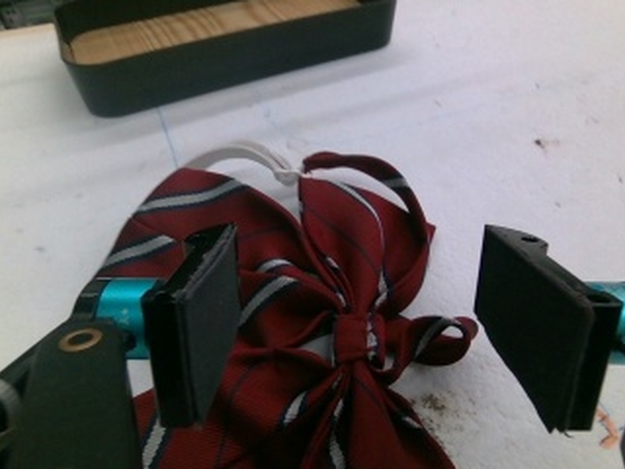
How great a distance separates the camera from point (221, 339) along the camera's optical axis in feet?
0.280

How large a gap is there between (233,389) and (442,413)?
63mm

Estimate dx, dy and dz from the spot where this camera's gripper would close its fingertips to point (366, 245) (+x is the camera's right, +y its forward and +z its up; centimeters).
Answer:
(0.6, 2.4, 0.4)

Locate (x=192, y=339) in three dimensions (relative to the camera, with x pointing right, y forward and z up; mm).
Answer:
(-20, 70, -17)

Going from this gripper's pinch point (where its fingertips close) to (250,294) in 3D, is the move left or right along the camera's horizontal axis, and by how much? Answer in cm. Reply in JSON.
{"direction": "left", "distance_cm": 3.0}

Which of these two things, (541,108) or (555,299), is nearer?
(555,299)

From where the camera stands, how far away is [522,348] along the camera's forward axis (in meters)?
0.084

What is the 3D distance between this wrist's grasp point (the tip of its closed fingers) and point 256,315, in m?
0.035

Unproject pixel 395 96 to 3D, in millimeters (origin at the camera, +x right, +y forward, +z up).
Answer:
(47, 241, 79)

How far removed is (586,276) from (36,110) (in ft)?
0.934

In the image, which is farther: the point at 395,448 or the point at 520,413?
the point at 520,413

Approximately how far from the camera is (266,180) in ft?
0.643

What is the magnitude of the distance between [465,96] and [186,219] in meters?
0.175

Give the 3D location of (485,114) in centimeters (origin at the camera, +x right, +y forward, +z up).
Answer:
(9.4, 22.9, 6.5)

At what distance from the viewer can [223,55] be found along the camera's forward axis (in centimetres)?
23.6

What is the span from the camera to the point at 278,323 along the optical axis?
129 mm

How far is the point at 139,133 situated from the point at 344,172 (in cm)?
11.1

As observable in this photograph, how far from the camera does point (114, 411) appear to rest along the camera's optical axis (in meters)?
0.050

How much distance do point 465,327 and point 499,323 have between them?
0.038m

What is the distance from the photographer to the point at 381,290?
134 mm

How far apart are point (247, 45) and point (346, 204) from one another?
137 mm

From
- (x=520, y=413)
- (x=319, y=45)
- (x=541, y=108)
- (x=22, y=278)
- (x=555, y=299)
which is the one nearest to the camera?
(x=555, y=299)

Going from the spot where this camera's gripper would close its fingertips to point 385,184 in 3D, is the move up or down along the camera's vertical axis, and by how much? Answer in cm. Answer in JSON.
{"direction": "up", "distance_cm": 2.8}

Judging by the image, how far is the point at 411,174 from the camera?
0.646 ft

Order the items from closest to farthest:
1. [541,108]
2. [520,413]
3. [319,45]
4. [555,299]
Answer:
[555,299] → [520,413] → [541,108] → [319,45]

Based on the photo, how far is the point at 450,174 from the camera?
7.74 inches

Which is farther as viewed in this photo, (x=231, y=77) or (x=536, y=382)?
(x=231, y=77)
